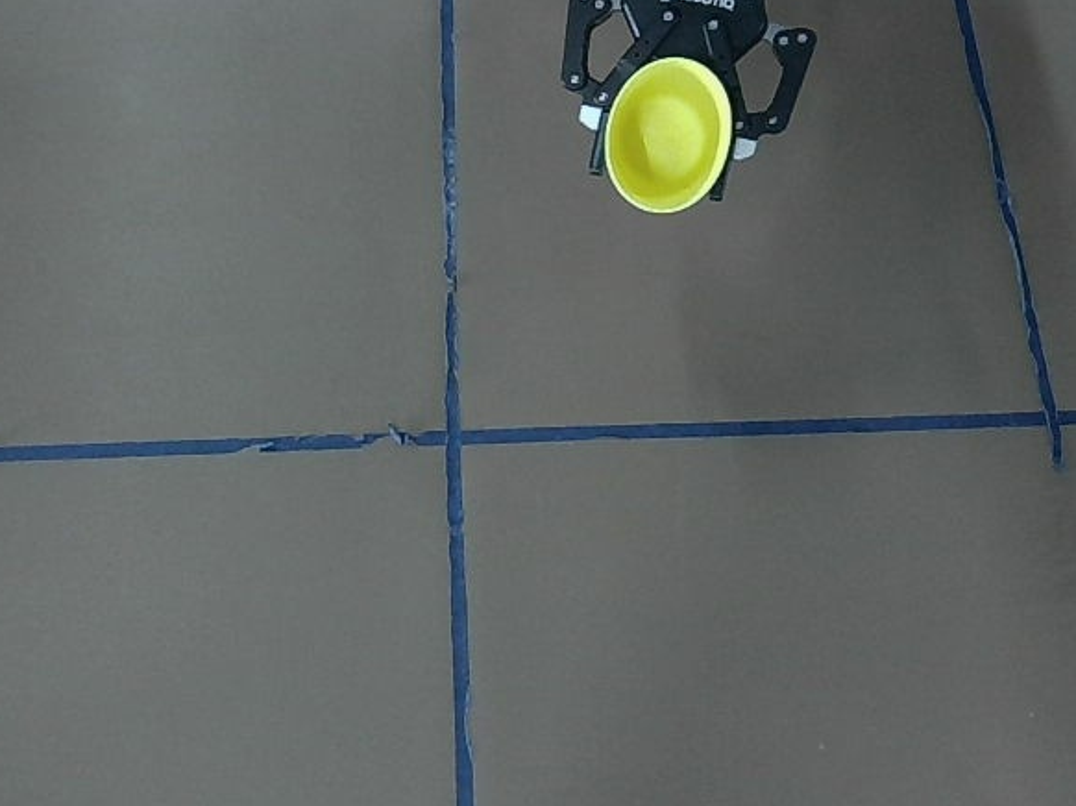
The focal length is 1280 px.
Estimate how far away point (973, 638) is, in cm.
79.9
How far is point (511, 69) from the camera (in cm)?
95.0
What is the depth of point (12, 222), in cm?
88.1
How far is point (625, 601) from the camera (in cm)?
79.4
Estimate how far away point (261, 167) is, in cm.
91.3
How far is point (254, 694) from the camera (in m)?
0.764
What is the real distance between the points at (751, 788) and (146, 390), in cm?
45.5
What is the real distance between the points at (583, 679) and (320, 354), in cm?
27.1
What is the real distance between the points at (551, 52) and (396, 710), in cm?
48.1
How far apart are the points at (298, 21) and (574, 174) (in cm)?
24.3
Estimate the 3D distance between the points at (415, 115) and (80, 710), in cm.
45.1
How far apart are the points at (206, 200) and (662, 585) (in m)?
0.409
